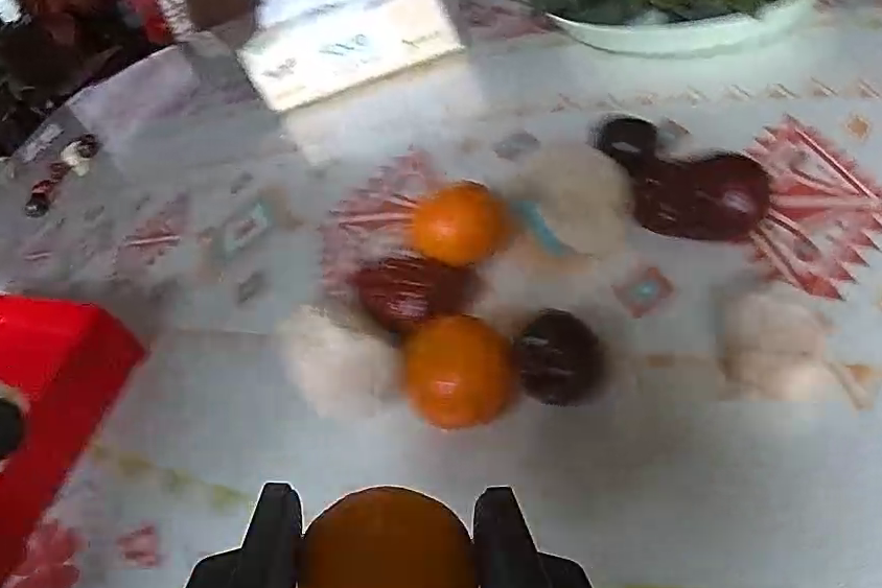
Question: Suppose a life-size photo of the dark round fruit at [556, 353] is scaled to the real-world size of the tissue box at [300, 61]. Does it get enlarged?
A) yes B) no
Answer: A)

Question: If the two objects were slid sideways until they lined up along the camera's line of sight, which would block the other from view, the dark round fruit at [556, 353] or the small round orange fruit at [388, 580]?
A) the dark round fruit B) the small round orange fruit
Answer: B)

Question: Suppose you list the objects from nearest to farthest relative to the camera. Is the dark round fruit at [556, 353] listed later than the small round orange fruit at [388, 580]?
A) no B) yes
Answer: B)

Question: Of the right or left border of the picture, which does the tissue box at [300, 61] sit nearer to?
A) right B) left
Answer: B)

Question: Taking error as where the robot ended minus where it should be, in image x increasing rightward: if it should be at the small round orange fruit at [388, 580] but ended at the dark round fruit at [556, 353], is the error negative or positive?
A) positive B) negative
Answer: A)

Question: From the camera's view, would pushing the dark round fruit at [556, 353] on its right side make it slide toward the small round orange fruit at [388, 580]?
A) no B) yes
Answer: B)

